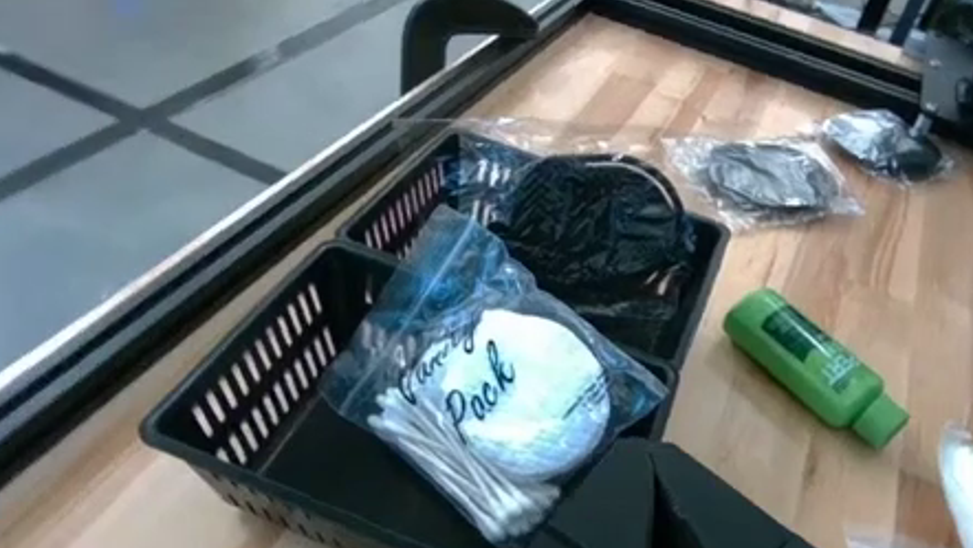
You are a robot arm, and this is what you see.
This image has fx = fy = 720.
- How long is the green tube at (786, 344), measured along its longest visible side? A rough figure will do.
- Somewhere around 10 cm.
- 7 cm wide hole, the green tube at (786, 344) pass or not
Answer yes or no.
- Yes.
